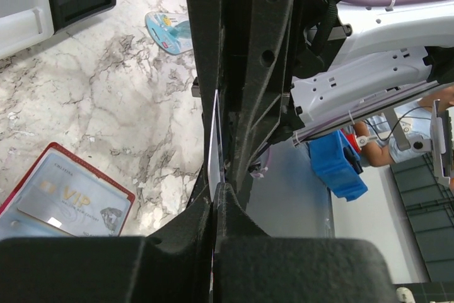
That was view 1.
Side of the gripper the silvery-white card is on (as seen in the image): left
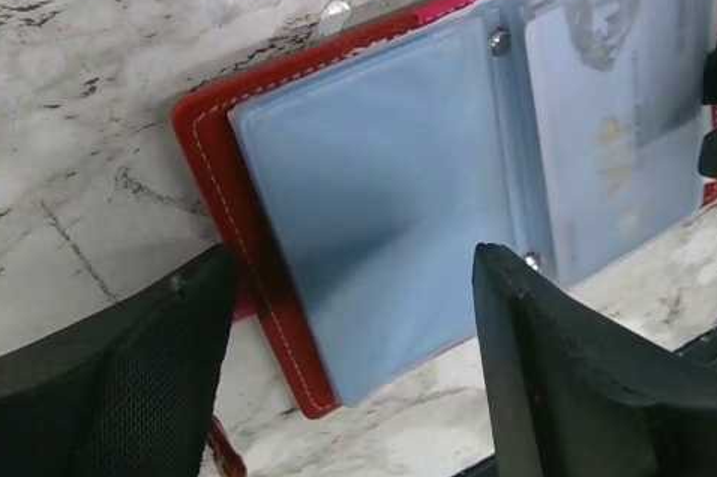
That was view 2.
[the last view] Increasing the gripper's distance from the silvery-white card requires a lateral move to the left.
